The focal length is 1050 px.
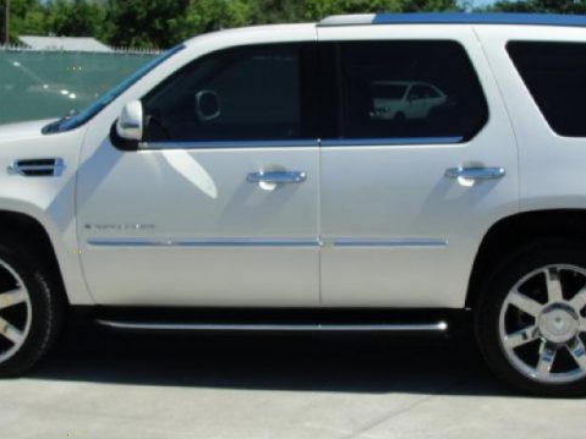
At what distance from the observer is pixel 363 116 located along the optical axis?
18.1 ft

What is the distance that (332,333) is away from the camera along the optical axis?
5.52m

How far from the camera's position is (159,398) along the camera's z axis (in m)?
5.60

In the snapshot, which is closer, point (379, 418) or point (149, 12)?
point (379, 418)

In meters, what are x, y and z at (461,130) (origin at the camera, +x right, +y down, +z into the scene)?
(0.88, -0.46, 5.45)

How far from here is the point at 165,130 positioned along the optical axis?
5615 millimetres

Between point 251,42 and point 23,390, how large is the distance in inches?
87.7

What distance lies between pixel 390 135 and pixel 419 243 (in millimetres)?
586

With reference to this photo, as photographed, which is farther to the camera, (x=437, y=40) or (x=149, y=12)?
(x=149, y=12)

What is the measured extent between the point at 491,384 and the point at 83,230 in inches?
93.3

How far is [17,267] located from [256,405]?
1474 millimetres

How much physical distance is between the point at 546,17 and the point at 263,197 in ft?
6.24

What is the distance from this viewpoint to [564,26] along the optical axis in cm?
565

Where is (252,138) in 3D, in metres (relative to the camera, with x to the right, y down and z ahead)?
(-0.21, -0.43, 5.56)

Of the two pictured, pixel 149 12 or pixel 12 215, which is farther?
pixel 149 12

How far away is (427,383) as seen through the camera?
231 inches

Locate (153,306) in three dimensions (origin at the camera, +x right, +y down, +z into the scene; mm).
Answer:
(-754, 469, 5726)

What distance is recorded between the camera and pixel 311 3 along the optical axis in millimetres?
66624

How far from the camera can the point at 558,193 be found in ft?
17.5

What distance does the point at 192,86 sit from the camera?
5660 mm

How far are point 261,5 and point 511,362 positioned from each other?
6772cm
